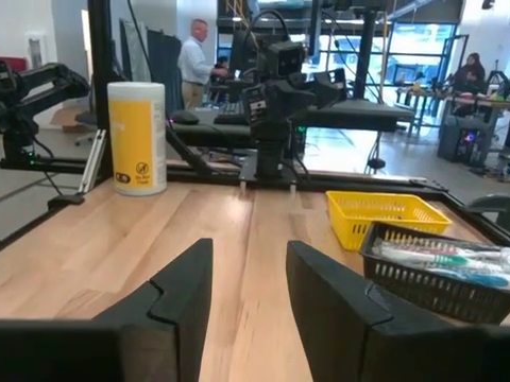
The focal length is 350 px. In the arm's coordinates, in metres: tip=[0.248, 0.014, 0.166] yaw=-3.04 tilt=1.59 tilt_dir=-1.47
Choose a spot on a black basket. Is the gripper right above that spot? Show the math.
Black basket: at (478, 304)
Going straight down, the gripper lands: below the image
Error right in the image ≈ 0.252 m
Error up in the image ≈ 0.189 m
Image right, in the arm's axes = (cos(yaw), sin(yaw)) = (cos(-3.04), sin(-3.04)) = (-0.995, -0.101)
Image up, in the arm's axes = (-sin(yaw), cos(yaw)) = (0.101, -0.995)
Move = error right × image right + error up × image up = 0.252 × (-0.995, -0.101) + 0.189 × (0.101, -0.995) = (-0.232, -0.214) m
Target = tip + move = (0.248, 0.014) + (-0.232, -0.214) = (0.016, -0.200) m
Length of the move = √((-0.232)² + (-0.214)²) = 0.316 m
Lined up (within 0.02 m)? 0.316 ≥ 0.02, so no
